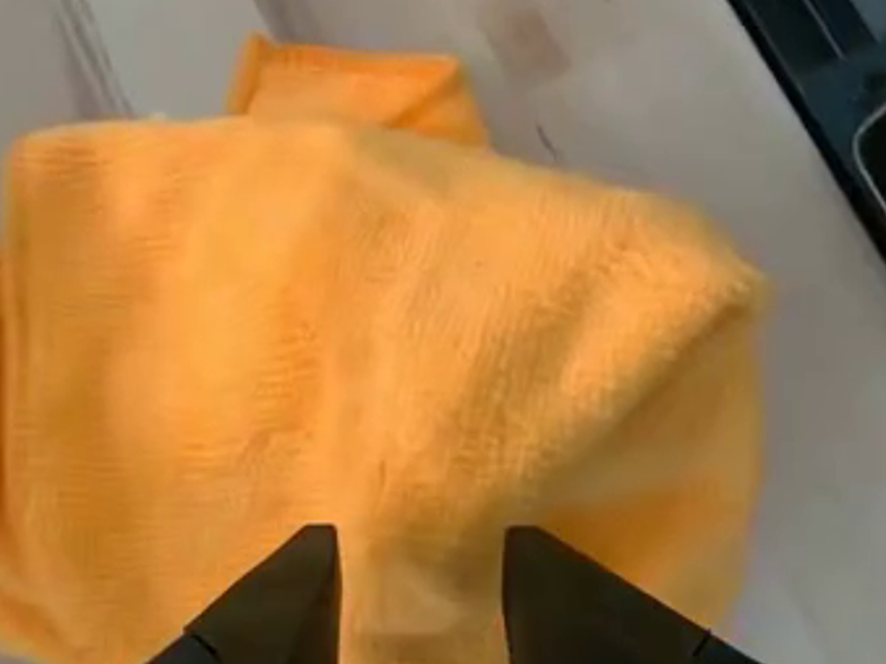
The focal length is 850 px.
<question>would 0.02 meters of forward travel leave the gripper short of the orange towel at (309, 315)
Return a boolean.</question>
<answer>true</answer>
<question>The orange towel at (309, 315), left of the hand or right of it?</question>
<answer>left</answer>
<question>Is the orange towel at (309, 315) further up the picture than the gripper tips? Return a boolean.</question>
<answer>true</answer>
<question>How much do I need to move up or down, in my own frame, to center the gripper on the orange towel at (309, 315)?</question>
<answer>up by 0.025 meters</answer>
